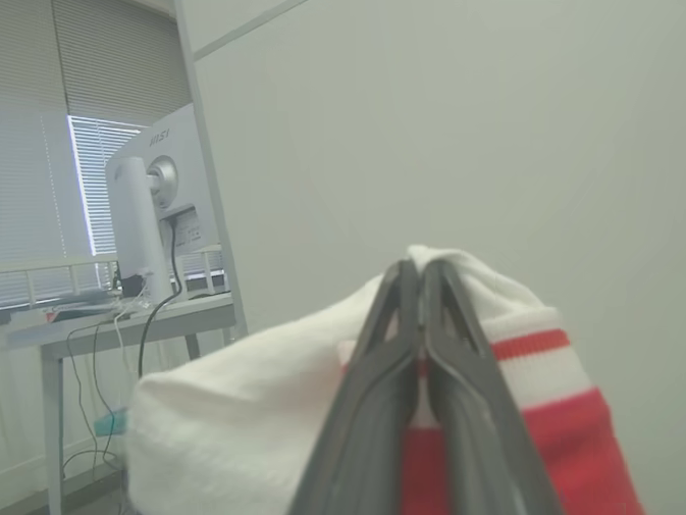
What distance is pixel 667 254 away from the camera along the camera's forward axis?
58.2cm

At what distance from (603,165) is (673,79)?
0.135 metres

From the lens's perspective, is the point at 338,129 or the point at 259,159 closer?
the point at 338,129

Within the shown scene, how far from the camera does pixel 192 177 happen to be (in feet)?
4.304

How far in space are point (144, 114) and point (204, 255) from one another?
2.529 meters

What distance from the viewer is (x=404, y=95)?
0.777 meters

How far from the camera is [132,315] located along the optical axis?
1.317 meters

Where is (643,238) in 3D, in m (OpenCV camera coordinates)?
(0.389, -0.024, 0.596)

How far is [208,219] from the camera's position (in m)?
1.308

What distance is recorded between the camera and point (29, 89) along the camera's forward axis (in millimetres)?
2955

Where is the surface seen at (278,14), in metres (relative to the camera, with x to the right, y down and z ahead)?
(-0.113, -0.432, 0.905)

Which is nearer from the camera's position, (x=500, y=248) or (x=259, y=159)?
(x=500, y=248)

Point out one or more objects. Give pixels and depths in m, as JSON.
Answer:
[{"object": "monitor", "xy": [160, 198], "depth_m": 1.378}]

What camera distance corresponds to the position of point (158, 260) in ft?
4.377

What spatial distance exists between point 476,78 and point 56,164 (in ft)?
9.465

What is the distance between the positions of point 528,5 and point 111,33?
11.314ft

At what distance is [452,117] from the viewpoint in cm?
73.5

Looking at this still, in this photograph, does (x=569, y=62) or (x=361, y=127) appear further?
(x=361, y=127)
